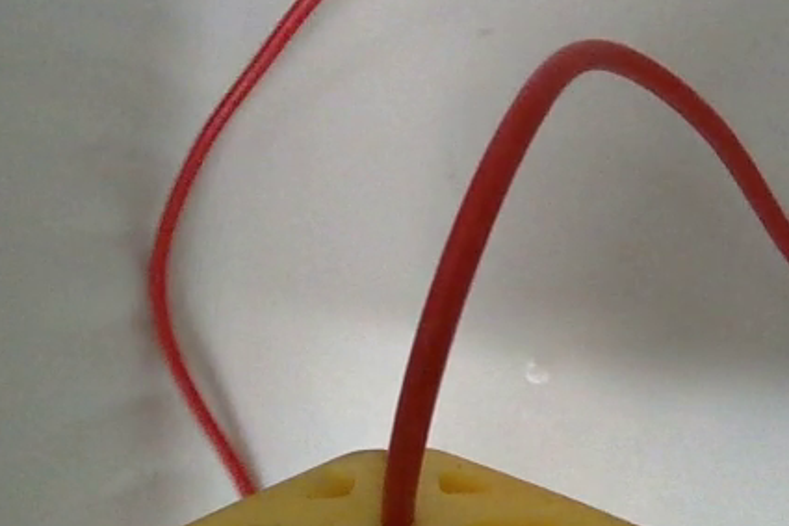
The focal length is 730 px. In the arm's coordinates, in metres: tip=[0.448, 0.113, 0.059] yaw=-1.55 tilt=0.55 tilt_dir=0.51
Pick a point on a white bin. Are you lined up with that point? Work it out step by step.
White bin: at (10, 45)
Going straight down, the gripper lands at: (452, 418)
Gap right in the picture ≈ -0.056 m
Gap up in the picture ≈ 0.061 m
Picture right, in the arm's axes = (cos(yaw), sin(yaw)) = (cos(-1.55), sin(-1.55)) = (0.021, -1.000)
Picture up, in the arm's axes = (-sin(yaw), cos(yaw)) = (1.000, 0.021)
Move = gap right × picture right + gap up × picture up = -0.056 × (0.021, -1.000) + 0.061 × (1.000, 0.021) = (0.060, 0.057) m
Target = tip + move = (0.448, 0.113) + (0.060, 0.057) = (0.508, 0.170) m
Length of the move = √(0.060² + 0.057²) = 0.083 m
Lined up (within 0.02 m)? 0.083 ≥ 0.02, so no
